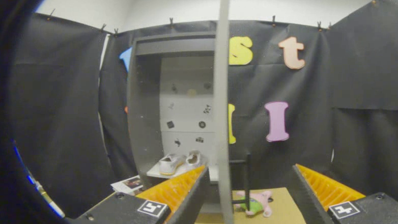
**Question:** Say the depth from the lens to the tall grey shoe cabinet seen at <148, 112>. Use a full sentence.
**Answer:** Looking through the camera, the tall grey shoe cabinet seen at <148, 112> is about 75.3cm away.

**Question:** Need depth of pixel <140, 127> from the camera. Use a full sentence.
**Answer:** From where the picture was taken, pixel <140, 127> is about 69.7cm away.

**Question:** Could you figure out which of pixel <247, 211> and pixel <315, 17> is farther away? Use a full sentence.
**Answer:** Between pixel <247, 211> and pixel <315, 17>, the one lying at greater depth is pixel <315, 17>.

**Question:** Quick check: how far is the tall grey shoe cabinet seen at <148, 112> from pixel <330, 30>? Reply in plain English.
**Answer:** Straight-line distance, the tall grey shoe cabinet seen at <148, 112> to pixel <330, 30>: 135.2cm.

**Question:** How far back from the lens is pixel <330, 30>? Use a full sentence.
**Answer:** Measured from the camera, pixel <330, 30> is 76.3cm away.

